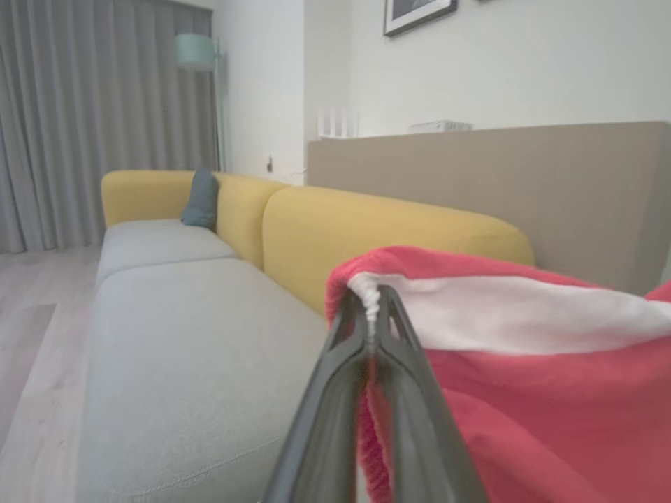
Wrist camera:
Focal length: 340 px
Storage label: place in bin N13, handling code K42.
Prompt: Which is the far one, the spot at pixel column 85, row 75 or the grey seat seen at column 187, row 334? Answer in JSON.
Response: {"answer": "spot at pixel column 85, row 75"}

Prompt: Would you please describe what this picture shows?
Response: A gripper holds a red and white piece of fabric in front of a sofa with yellow backrests and grey seats, with a curtain and a floor lamp in the background.

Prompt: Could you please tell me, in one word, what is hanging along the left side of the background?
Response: Curtain

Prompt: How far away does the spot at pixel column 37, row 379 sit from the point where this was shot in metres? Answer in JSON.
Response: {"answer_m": 1.254}

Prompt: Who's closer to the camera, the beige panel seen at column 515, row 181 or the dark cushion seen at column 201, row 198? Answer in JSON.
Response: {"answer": "beige panel"}

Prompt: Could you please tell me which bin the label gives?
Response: Bin N13

